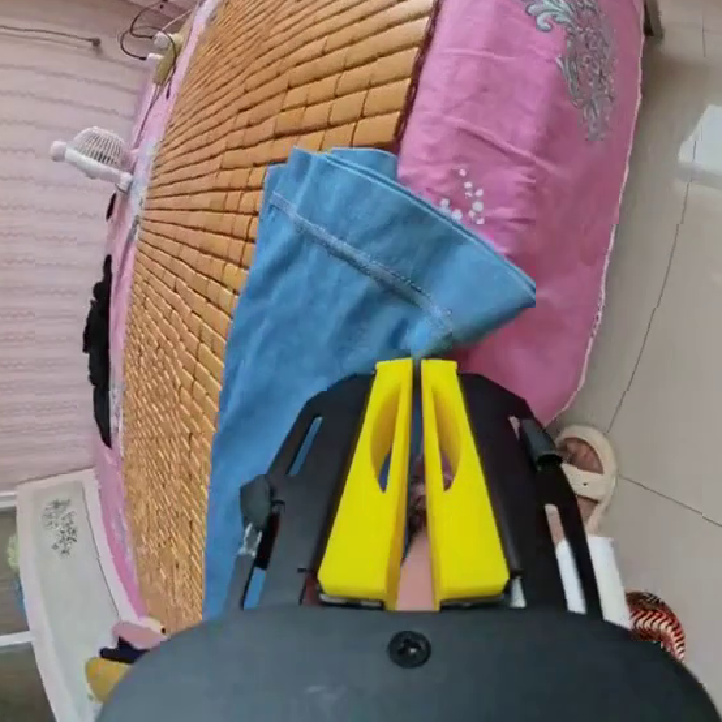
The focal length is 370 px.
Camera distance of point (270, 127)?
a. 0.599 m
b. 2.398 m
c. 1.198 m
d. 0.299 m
d.
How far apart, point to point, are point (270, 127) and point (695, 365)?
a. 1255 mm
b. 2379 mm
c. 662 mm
c.
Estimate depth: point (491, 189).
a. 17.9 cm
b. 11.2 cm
a.
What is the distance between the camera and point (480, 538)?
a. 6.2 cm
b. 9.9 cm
a.
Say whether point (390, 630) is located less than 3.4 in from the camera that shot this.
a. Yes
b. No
a.
